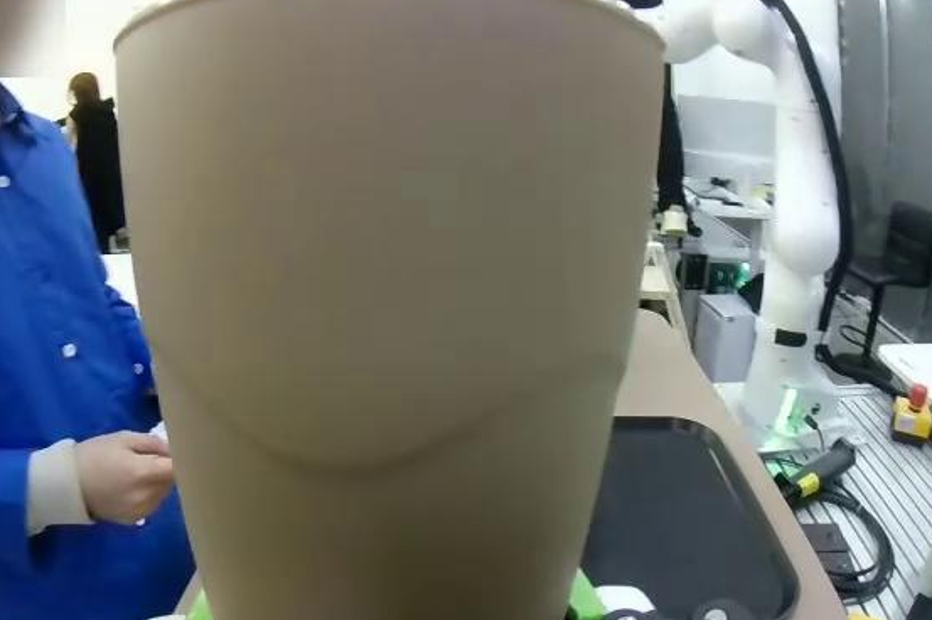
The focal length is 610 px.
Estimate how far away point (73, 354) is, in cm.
57.9
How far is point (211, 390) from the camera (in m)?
0.07
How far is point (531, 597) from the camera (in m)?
0.08
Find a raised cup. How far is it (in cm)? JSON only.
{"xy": [386, 319], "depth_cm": 6.0}
